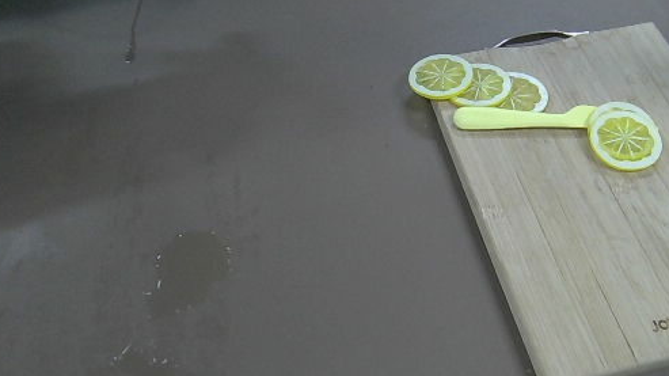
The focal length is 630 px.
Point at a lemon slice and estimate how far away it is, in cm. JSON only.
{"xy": [438, 75], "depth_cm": 56.9}
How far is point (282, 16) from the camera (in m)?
0.65
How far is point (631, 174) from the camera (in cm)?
51.1
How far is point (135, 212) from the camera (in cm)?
51.0
